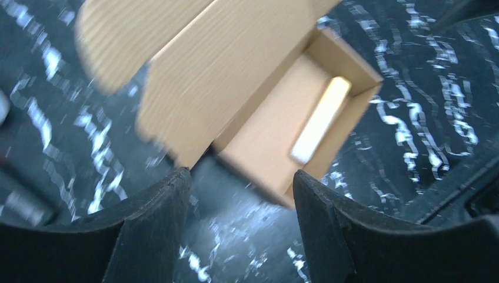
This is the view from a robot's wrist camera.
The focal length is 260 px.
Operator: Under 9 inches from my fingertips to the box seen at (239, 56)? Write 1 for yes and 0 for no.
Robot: 1
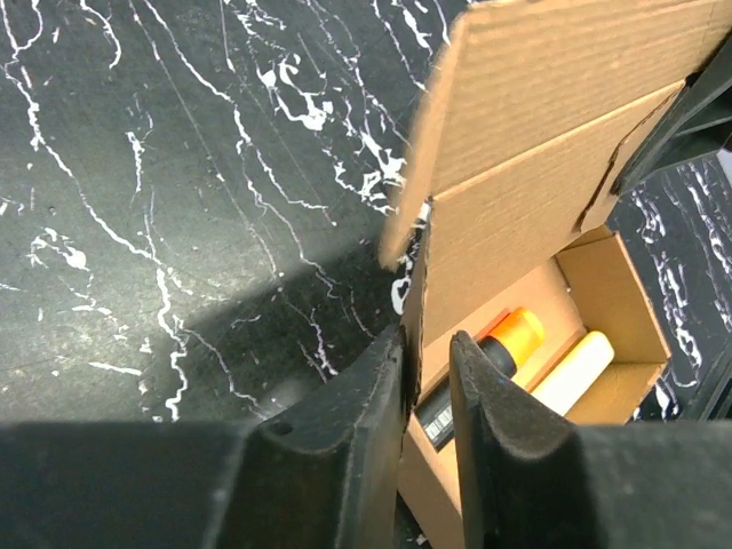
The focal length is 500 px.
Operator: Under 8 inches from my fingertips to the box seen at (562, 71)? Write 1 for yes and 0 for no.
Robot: 1
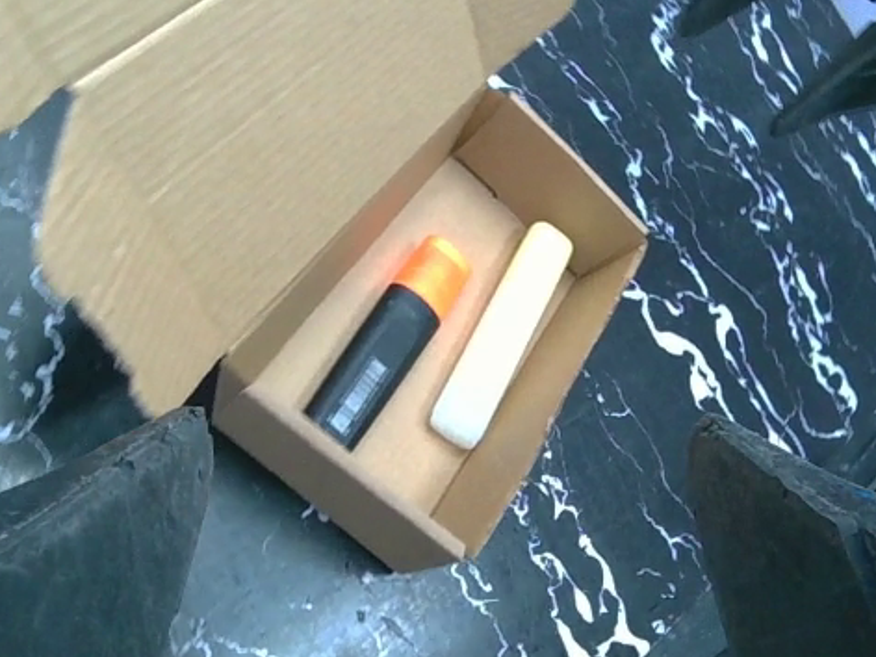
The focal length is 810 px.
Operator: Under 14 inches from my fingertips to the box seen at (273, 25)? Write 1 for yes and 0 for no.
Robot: 1
